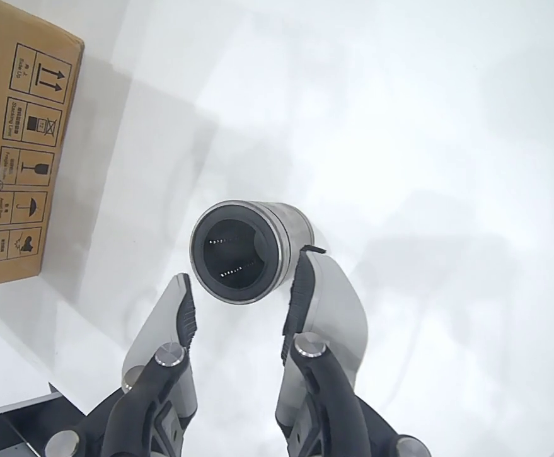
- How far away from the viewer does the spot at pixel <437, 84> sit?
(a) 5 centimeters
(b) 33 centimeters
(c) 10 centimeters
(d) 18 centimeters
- d
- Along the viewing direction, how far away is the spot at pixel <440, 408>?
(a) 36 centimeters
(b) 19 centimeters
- b
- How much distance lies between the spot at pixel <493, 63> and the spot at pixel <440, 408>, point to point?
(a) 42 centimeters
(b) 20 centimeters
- b
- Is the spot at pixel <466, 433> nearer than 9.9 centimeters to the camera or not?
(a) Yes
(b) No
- b
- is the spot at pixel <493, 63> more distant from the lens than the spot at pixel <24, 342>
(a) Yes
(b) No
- b
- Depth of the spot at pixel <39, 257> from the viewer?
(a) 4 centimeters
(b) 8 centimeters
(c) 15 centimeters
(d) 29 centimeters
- d
